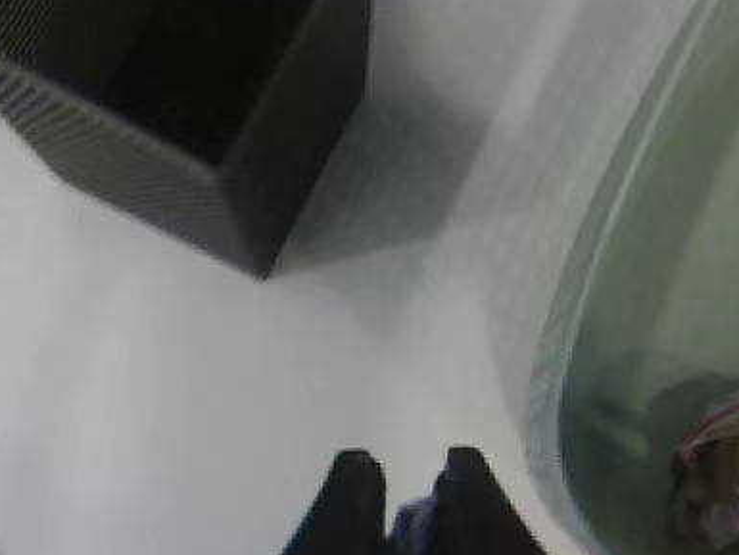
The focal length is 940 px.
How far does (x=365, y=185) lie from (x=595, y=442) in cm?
10.7

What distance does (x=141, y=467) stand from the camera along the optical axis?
28.0cm

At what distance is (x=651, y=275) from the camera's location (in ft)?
0.955

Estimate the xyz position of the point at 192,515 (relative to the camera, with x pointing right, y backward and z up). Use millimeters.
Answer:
(-51, -278, -69)

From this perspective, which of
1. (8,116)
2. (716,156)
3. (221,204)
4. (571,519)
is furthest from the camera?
(716,156)

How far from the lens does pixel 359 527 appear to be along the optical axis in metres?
0.096

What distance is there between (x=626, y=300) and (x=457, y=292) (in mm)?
52

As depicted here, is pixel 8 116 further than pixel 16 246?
No

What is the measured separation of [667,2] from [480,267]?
0.369ft

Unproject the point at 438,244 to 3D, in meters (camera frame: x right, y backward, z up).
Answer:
(0.022, -0.295, 0.010)

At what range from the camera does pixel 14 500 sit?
278 millimetres

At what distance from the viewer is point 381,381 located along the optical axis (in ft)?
0.941

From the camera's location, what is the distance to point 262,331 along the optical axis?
289 millimetres

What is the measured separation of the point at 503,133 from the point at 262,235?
9.4 cm

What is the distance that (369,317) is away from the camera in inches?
11.45

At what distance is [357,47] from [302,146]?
0.106 feet

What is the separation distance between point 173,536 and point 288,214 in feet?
0.326

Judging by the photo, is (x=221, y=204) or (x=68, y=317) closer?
(x=221, y=204)

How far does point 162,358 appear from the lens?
28.7 cm

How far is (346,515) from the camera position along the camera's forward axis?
9.8 cm

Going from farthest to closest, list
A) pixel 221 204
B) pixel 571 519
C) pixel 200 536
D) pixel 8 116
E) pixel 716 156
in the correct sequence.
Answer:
pixel 716 156, pixel 200 536, pixel 8 116, pixel 221 204, pixel 571 519

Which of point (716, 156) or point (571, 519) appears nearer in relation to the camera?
point (571, 519)

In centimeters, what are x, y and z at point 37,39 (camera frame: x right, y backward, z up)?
(-8.3, -24.2, 6.0)
